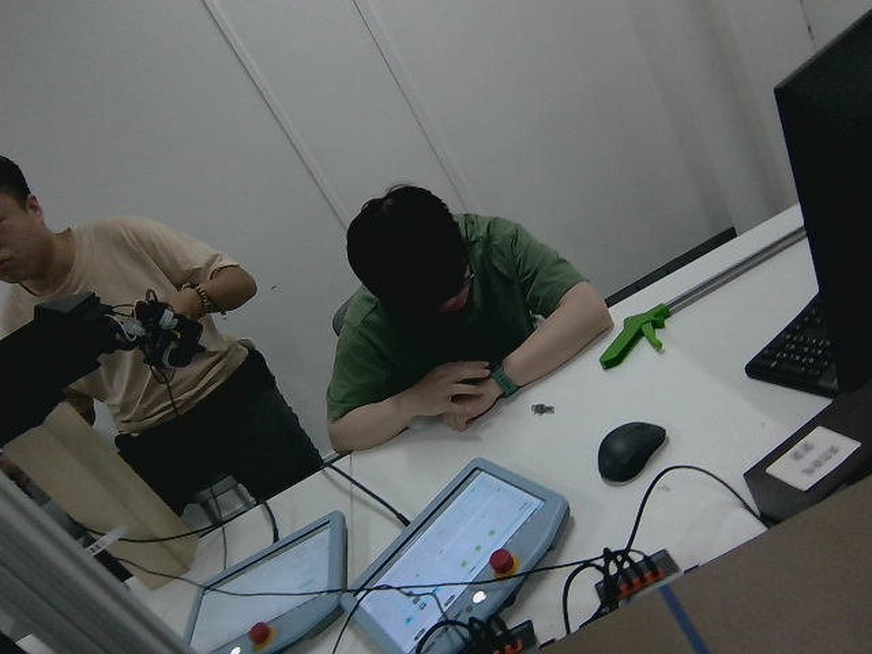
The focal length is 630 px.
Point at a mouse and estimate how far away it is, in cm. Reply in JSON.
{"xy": [631, 443], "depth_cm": 85.1}
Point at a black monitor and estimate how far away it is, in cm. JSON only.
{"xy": [824, 98], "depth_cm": 48.0}
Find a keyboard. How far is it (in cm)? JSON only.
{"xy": [795, 360], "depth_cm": 84.1}
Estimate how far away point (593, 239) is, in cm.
249.3
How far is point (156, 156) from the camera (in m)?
2.143
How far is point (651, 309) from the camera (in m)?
1.111
